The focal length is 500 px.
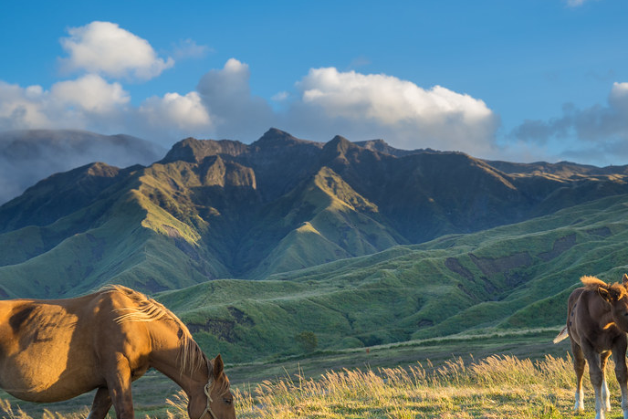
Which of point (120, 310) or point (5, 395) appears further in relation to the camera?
point (5, 395)

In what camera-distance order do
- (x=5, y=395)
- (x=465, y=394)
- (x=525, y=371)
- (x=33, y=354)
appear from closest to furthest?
(x=33, y=354)
(x=465, y=394)
(x=525, y=371)
(x=5, y=395)

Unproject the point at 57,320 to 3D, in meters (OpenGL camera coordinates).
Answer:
(-4.00, -1.78, -8.41)

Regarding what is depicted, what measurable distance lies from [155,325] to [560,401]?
912 cm

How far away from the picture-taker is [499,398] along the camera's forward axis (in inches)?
469

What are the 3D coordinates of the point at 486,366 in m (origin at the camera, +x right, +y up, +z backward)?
(6.17, -5.63, -17.16)

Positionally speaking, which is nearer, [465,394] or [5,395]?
[465,394]

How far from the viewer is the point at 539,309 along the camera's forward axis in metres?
74.1

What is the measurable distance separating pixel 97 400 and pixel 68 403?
119 feet

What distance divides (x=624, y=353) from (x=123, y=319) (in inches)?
358

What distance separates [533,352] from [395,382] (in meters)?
18.1

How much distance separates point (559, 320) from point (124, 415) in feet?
236

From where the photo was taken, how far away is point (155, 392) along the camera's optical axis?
41.9 meters

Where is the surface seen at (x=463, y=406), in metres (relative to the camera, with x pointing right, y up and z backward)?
(3.48, -4.60, -11.20)

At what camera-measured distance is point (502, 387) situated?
44.2 ft

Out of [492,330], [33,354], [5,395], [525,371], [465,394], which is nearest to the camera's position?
[33,354]

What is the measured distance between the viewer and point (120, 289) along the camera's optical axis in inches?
358

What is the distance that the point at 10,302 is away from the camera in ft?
28.0

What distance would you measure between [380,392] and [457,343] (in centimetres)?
3880

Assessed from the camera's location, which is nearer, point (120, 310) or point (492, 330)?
point (120, 310)

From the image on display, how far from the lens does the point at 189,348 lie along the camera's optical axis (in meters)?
8.65

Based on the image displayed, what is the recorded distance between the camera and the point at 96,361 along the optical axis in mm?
8422

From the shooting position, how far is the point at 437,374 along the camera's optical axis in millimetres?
26354
